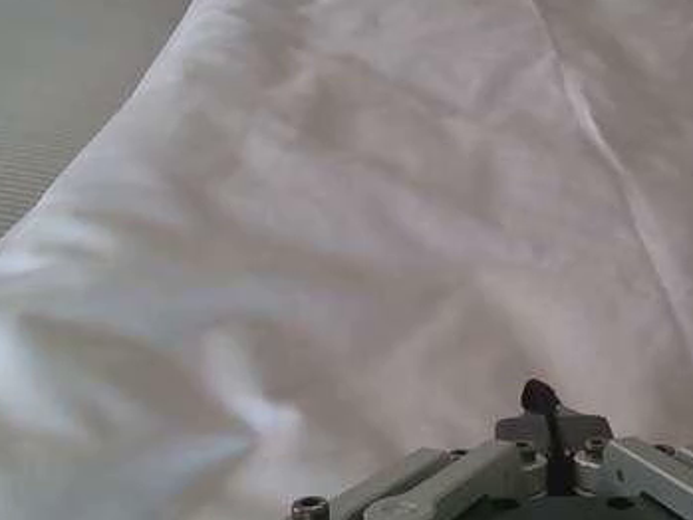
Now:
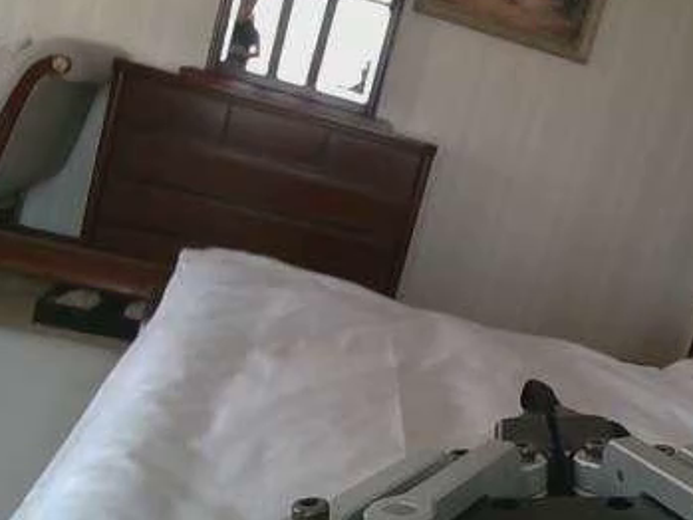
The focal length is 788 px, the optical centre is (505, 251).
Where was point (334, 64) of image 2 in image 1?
out of view
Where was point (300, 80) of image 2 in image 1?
out of view
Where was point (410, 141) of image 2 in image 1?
out of view
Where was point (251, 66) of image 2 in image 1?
out of view
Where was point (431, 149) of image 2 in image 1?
out of view
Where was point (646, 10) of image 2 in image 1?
out of view
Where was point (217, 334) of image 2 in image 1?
out of view
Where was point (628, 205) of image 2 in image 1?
out of view
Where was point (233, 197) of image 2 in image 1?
out of view
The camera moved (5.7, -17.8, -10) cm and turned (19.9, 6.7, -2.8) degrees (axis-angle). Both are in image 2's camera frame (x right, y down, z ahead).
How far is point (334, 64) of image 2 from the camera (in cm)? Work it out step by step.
Same point in image 1: out of view, so can't triangulate
Depth ≈ 324.6 cm
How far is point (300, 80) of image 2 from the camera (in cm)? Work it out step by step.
Same point in image 1: out of view, so can't triangulate
Depth ≈ 323.0 cm
